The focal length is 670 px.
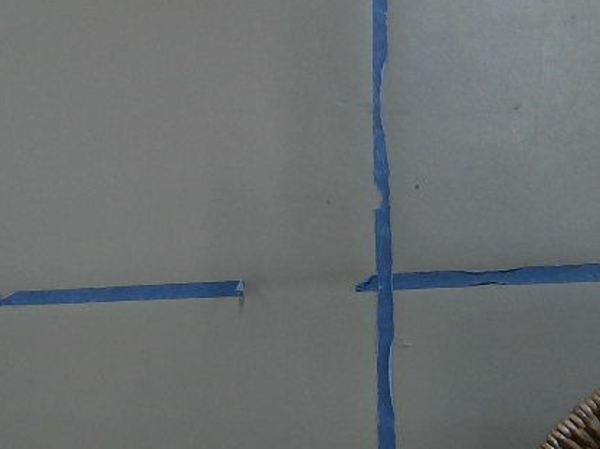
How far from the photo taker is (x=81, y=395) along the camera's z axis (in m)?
0.425

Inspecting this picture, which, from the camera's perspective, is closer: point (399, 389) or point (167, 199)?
point (399, 389)

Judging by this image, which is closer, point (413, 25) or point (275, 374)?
point (275, 374)

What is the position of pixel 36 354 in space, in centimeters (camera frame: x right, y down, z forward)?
(-17.7, 8.7, 44.1)

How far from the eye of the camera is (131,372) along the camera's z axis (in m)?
0.420

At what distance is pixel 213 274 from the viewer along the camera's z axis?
1.388ft

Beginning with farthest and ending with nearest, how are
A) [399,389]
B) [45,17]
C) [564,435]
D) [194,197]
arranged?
[45,17], [194,197], [399,389], [564,435]

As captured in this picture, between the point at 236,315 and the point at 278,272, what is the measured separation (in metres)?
0.037

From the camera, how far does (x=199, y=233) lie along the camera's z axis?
1.423 feet

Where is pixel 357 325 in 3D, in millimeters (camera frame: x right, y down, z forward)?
(34, 60, 390)

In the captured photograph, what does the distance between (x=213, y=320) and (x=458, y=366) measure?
151mm

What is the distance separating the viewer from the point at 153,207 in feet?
1.469

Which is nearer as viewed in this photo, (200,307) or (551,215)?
(551,215)

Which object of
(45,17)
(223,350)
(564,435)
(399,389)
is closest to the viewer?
(564,435)

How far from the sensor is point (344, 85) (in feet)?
1.425

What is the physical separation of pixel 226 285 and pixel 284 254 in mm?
42

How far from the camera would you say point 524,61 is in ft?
1.335

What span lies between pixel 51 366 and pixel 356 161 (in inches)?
9.49

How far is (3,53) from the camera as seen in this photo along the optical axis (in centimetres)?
51.9

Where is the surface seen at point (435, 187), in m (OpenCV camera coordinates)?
(0.081, -0.022, 0.400)

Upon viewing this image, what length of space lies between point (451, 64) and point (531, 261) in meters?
0.133

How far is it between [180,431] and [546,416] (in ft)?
0.693

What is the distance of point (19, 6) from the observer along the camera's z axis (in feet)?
1.732
